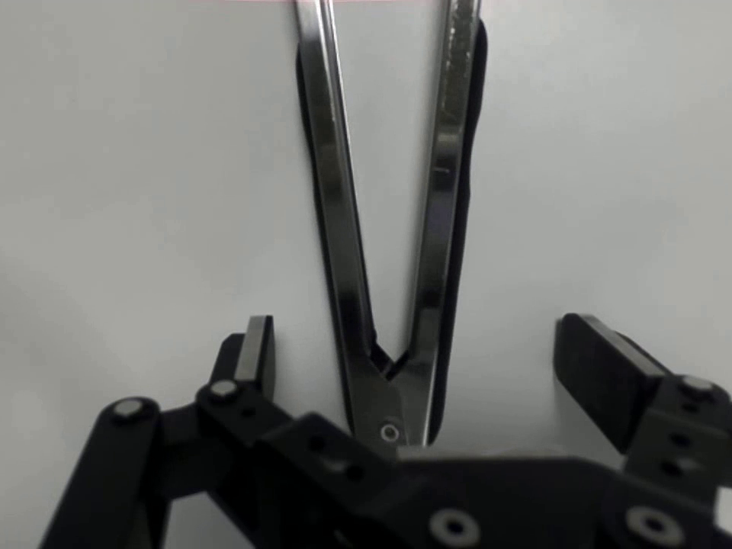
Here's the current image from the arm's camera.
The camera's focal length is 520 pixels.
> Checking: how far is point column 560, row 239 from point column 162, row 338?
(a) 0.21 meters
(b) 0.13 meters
b
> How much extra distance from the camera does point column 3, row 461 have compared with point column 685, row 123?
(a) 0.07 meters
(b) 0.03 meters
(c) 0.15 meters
b
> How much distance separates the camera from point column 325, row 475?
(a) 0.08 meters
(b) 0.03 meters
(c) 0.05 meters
a
